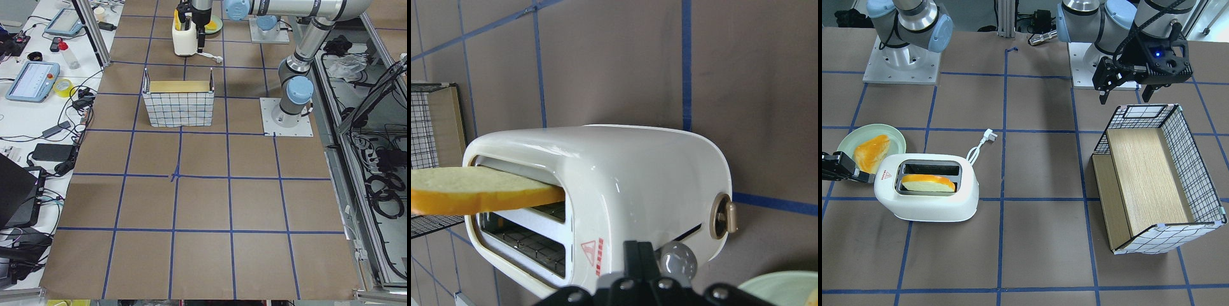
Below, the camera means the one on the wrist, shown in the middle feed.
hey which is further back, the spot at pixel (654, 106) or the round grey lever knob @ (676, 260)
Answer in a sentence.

It would be the spot at pixel (654, 106).

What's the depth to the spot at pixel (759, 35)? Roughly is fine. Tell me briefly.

Depth: 10 inches.

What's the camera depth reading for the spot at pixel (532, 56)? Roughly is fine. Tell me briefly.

About 18 inches.

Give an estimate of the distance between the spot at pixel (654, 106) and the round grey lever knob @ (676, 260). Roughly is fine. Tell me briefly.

About 8 inches apart.

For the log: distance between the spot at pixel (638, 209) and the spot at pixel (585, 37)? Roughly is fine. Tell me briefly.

11 inches or so.

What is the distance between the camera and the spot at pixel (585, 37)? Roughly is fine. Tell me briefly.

Maybe 15 inches.

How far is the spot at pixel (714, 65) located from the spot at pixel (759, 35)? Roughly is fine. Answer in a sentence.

It comes to 2 inches.

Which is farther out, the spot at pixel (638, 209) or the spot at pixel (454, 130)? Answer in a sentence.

The farther one is the spot at pixel (454, 130).

